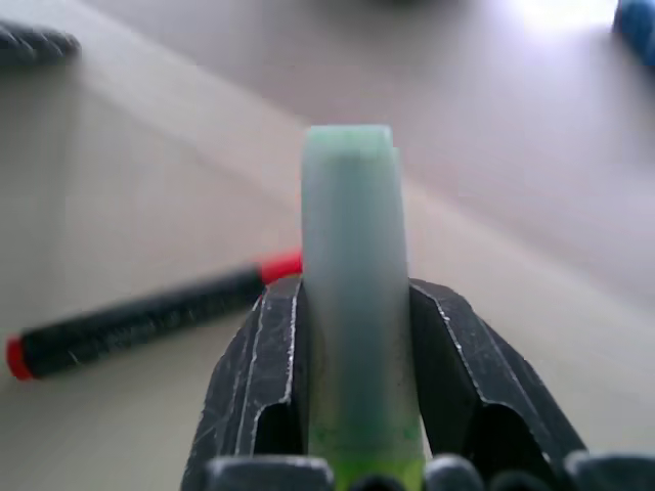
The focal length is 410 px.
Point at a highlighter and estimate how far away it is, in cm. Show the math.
Location: (352, 298)
Endpoints: (309, 311), (409, 306)
Size in pixels = sqrt((409 - 309)^2 + (311 - 306)^2) = 100 px
Physical size: about 2.1 cm
Depth = focal length * physical size / size in pixels = 410 * 2.1 / 100 = 8.6 cm
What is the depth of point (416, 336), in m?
0.08
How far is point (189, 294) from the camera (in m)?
0.17
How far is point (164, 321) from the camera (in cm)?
15.9
